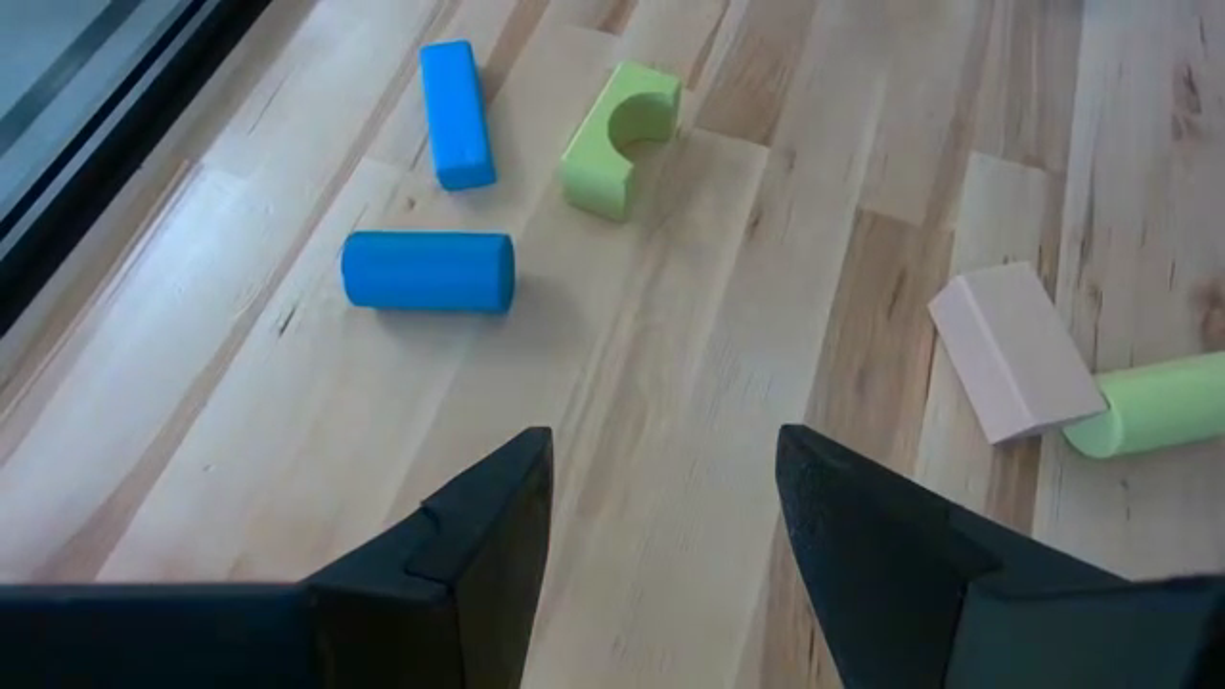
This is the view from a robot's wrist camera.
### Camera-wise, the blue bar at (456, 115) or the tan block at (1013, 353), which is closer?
The tan block.

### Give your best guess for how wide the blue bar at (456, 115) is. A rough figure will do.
3 centimetres.

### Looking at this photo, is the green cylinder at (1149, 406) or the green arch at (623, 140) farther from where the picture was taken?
The green arch.

